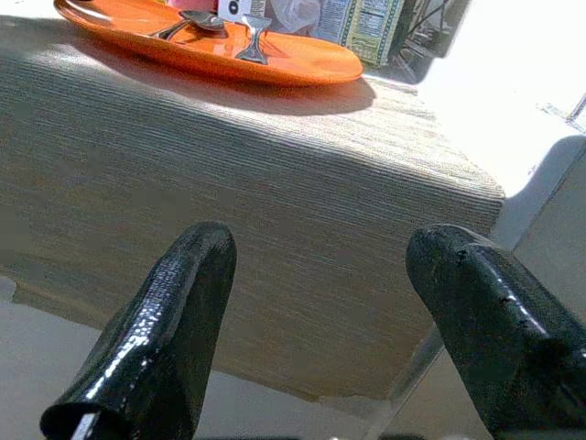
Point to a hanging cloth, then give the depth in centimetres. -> (275, 201), 17.6 cm
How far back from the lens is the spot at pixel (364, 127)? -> Approx. 20.1 cm.
